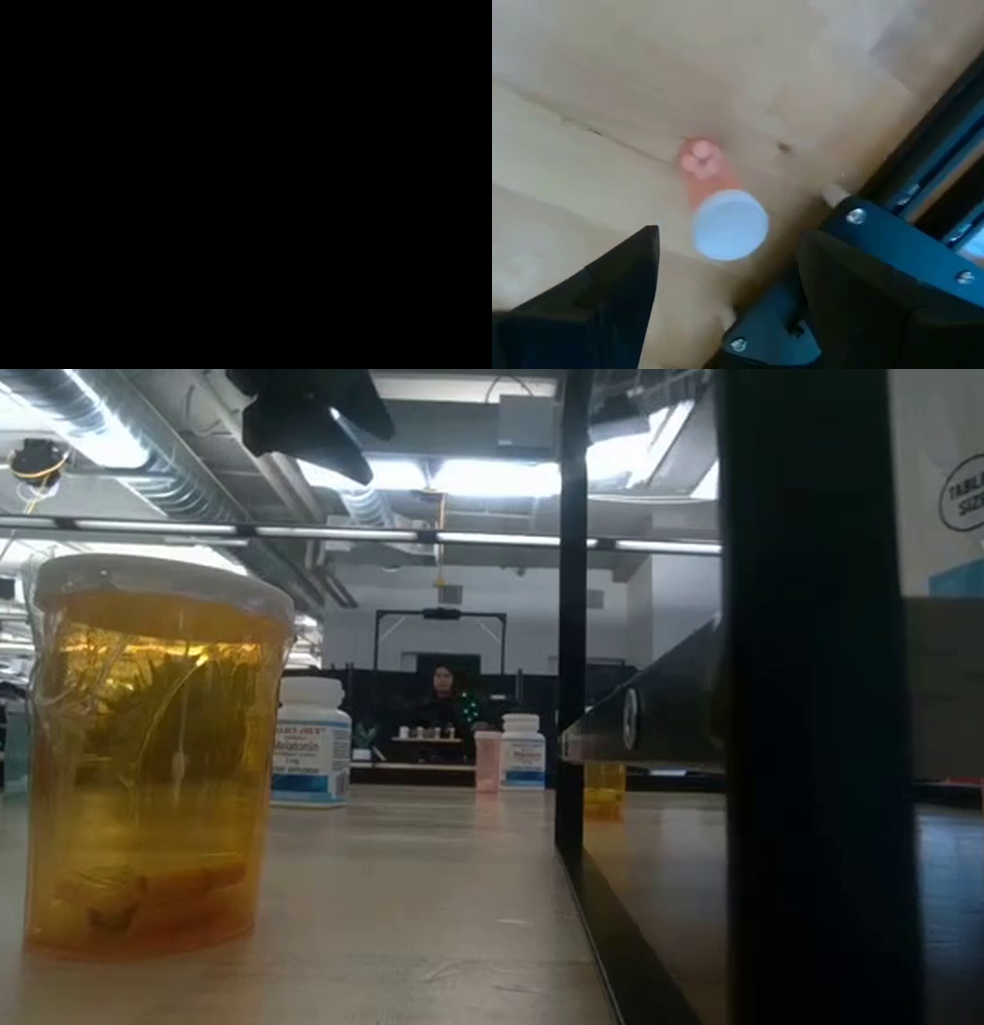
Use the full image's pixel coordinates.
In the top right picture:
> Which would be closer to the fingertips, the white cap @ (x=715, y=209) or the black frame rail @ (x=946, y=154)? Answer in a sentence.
The white cap is nearest.
